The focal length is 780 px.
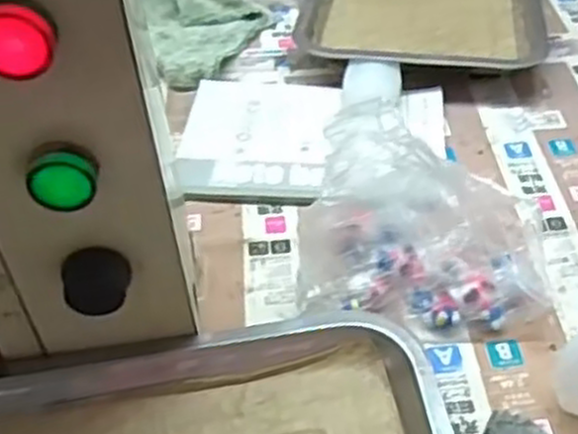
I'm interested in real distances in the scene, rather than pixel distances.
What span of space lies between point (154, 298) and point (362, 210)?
5.23 inches

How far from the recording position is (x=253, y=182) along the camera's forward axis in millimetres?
558

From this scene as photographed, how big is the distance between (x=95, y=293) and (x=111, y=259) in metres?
0.019

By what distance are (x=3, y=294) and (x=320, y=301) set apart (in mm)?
164

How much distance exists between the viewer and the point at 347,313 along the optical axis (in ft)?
1.459

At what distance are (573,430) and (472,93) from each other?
318mm

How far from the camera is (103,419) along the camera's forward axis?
0.422m

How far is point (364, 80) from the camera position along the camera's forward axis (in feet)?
2.013

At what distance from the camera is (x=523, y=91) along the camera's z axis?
63.8 cm

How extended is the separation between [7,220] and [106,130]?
6.9 centimetres

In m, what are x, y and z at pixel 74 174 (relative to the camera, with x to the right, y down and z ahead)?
(-0.089, -0.017, 0.350)

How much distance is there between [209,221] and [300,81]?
0.552 ft

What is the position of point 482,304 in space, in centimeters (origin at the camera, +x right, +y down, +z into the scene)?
(11.5, 5.2, 45.2)

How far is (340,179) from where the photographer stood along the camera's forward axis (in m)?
0.462

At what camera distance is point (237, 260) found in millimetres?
513

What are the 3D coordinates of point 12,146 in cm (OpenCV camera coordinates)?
(-11.5, -2.9, 35.4)

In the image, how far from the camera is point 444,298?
1.514 feet

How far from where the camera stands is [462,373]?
43.7cm
